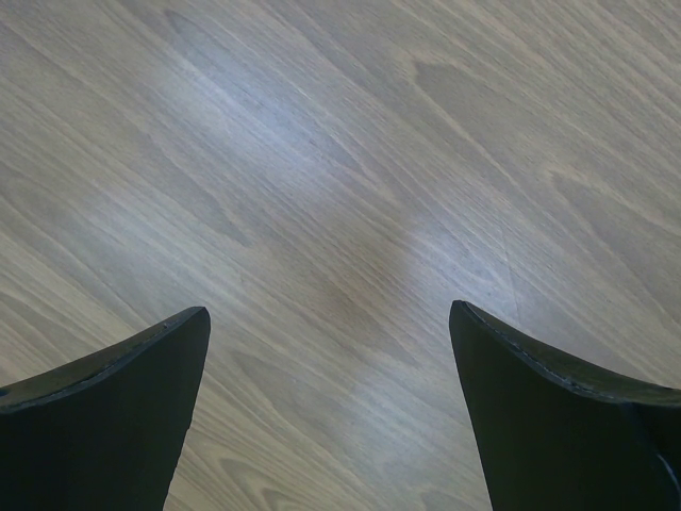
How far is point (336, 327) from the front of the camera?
271 mm

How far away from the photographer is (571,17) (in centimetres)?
24.5

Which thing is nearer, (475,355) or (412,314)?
(475,355)

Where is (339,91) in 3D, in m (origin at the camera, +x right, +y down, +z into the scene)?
(-0.002, -0.102, 0.256)

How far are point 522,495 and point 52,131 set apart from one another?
0.32 meters

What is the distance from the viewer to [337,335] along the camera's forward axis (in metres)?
0.27

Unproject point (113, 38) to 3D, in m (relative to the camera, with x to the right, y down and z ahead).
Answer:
(-0.143, -0.137, 0.259)

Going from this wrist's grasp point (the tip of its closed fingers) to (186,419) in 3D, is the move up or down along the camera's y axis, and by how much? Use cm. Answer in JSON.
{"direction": "down", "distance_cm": 3.0}

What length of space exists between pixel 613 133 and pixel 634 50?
0.159ft

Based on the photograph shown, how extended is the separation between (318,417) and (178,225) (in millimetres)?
156

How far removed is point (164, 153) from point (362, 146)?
0.410ft

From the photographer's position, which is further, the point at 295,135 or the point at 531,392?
the point at 295,135

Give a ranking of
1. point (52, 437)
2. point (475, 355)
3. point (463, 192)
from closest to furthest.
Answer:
point (52, 437)
point (475, 355)
point (463, 192)

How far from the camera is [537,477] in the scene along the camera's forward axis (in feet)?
0.28

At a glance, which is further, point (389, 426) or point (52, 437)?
point (389, 426)

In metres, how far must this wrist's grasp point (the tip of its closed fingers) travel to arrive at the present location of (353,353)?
0.13

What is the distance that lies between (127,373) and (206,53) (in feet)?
0.74

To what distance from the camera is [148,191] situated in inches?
10.54

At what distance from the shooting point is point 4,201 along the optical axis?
273mm

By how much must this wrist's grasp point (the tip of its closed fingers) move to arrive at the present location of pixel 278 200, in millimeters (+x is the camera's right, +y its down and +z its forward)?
(-35, -56, 115)

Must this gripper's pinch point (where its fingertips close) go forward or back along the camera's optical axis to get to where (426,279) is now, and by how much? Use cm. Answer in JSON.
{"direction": "forward", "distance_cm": 11.6}

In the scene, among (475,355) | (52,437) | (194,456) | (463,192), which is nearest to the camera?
(52,437)

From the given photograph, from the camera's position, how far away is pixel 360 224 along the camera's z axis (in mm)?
264

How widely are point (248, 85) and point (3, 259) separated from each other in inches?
7.88

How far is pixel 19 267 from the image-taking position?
0.910 feet

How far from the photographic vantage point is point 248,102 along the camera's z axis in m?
0.26

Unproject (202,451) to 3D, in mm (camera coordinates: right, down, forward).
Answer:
(-95, 132, 285)
